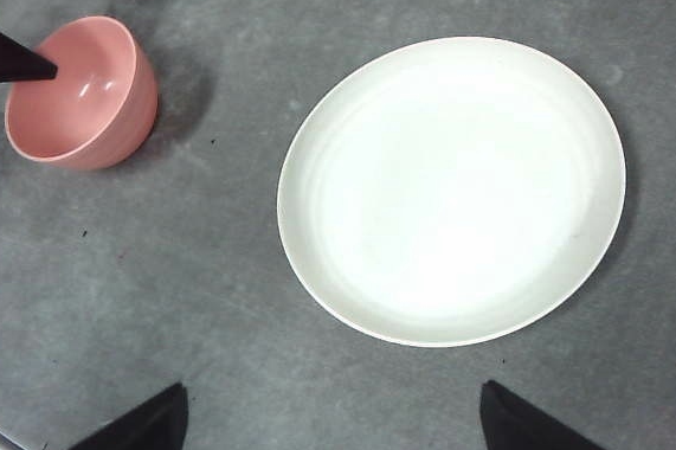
Quick check: the plate at x=454, y=191 wider than 0.4 m?
=> No.
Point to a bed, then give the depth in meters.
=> I can't find the bed in this picture.
